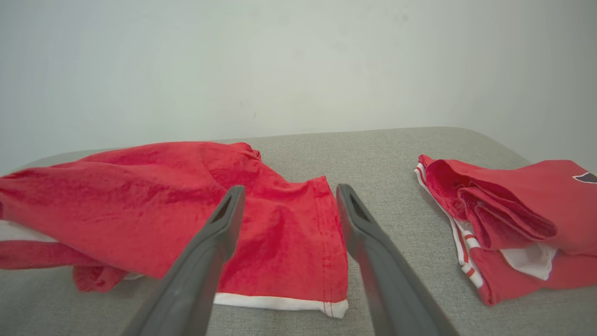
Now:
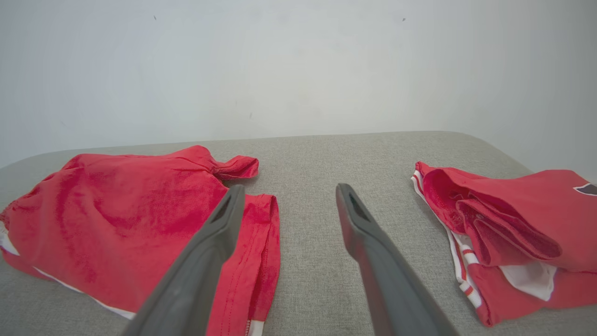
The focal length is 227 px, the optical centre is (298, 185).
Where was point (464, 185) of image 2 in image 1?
[465, 173]
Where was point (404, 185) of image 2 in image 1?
[407, 177]
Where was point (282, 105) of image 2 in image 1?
[286, 104]
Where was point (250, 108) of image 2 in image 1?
[255, 108]
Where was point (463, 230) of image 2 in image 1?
[465, 217]
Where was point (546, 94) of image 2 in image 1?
[548, 89]
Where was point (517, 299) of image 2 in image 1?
[518, 280]
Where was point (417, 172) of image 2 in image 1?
[420, 165]
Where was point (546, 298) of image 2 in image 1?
[545, 278]
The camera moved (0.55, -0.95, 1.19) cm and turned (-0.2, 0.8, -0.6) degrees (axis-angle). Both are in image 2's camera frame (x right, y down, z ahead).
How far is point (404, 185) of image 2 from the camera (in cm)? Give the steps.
Same point in image 1: (407, 177)
Lens distortion: small
With the camera's turn undone = (407, 177) rotated by (0.2, -0.8, 0.6) degrees = (403, 177)
Disparity in y = 177 - 185 = -8 px, too small to triangulate
Depth ~ 28.9 cm
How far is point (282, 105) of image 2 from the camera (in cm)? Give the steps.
Same point in image 1: (286, 104)
Lens distortion: small
With the camera's turn undone = (286, 104) rotated by (0.2, -0.8, 0.6) degrees = (284, 103)
Disparity in x = 284 - 282 = 2 px, too small to triangulate
Depth ~ 61.1 cm
